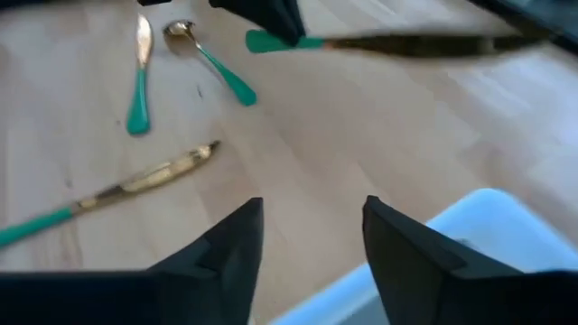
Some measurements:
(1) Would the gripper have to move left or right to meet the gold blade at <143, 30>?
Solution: Left.
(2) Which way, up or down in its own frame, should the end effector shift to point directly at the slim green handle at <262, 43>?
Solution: It's up.
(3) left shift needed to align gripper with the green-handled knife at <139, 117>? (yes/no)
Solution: yes
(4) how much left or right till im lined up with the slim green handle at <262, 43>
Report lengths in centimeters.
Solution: Approximately 3.3 centimeters left.
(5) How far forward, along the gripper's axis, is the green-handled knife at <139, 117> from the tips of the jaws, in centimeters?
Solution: The green-handled knife at <139, 117> is 19.6 centimeters ahead.
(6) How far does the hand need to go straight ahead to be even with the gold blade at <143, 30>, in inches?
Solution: Approx. 13.3 inches.
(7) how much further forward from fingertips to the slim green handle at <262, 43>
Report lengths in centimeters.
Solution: 16.3 centimeters along the approach axis.
